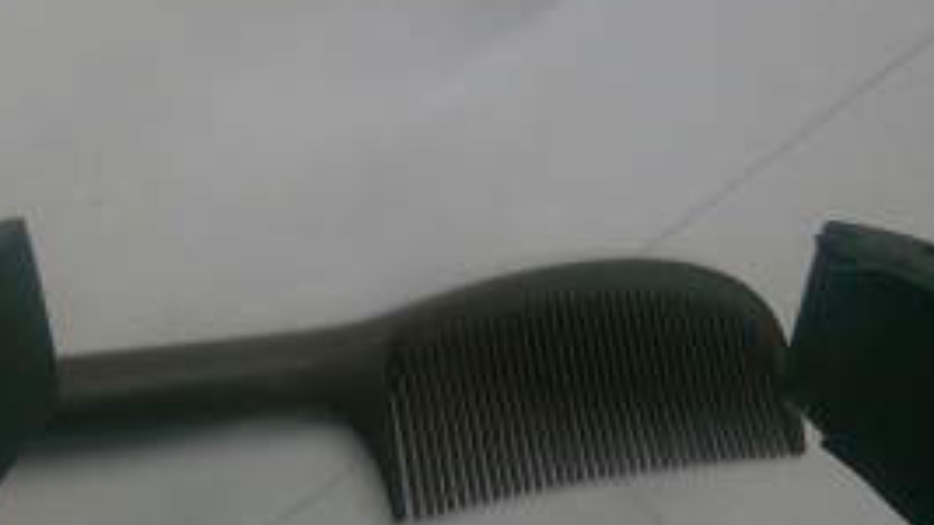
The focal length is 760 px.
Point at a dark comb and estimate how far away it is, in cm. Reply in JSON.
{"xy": [582, 372], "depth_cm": 17.9}
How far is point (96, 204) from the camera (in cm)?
18.1
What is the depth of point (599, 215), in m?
0.195
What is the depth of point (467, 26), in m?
0.204
